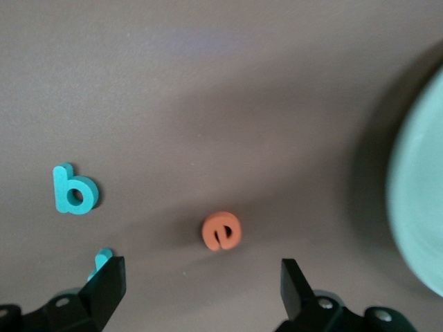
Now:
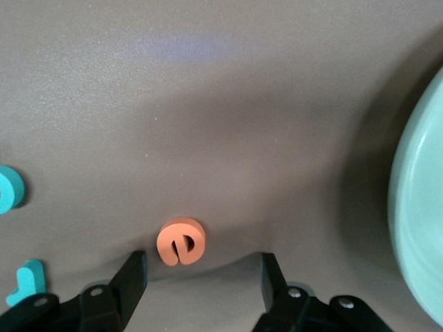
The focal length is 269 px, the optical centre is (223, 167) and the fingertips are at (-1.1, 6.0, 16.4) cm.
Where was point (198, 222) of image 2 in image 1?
[234, 214]
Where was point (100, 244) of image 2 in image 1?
[155, 233]
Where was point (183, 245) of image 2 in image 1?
[223, 233]
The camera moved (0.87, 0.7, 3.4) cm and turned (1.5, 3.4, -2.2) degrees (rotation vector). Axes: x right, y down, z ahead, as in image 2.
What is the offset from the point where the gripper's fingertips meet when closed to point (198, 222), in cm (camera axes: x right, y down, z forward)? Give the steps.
In image 1: (234, 214)
Lens distortion: small
Corrected for the turn = (234, 214) rotated by (-1.5, -3.4, 2.2) degrees = (216, 221)
Disparity in x = 216 − 198 = 18 px
Pixels from centre = 216 − 223 = -7 px
Depth = (focal length × move right − pixels from centre × move ahead) ÷ disparity = (269 × 0.87 − (-7) × 3.4) ÷ 18 = (234.03 − (-23.8)) ÷ 18 = 257.83 ÷ 18 = 14.3 cm
Right of the camera = (x − centre x) × depth ÷ focal length = (198 − 223) × 14.3 ÷ 269 = -1.3 cm
Down from the camera = (y − centre y) × depth ÷ focal length = (222 − 167) × 14.3 ÷ 269 = 2.9 cm
From the fingertips = (right, down, depth) − fingertips = (-1.3, 2.9, 14.3) − (-1.1, 6.0, 16.4) = (-0.2, -3.1, -2.1) cm
Would the fingertips close on that exact spot? no
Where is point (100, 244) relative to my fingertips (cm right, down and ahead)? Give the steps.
In image 1: (155, 233)
Lens distortion: small
Corrected for the turn = (155, 233) rotated by (-1.5, -3.4, 2.2) degrees = (135, 239)
Disparity in x = 135 − 100 = 35 px
Pixels from centre = 135 − 223 = -88 px
Depth = (focal length × move right − pixels from centre × move ahead) ÷ disparity = (269 × 0.87 − (-88) × 3.4) ÷ 35 = (234.03 − (-299.2)) ÷ 35 = 533.23 ÷ 35 = 15.2 cm
Right of the camera = (x − centre x) × depth ÷ focal length = (100 − 223) × 15.2 ÷ 269 = -7.0 cm
Down from the camera = (y − centre y) × depth ÷ focal length = (244 − 167) × 15.2 ÷ 269 = 4.4 cm
From the fingertips = (right, down, depth) − fingertips = (-7.0, 4.4, 15.2) − (-1.1, 6.0, 16.4) = (-5.9, -1.6, -1.2) cm
Would the fingertips close on that exact spot? no
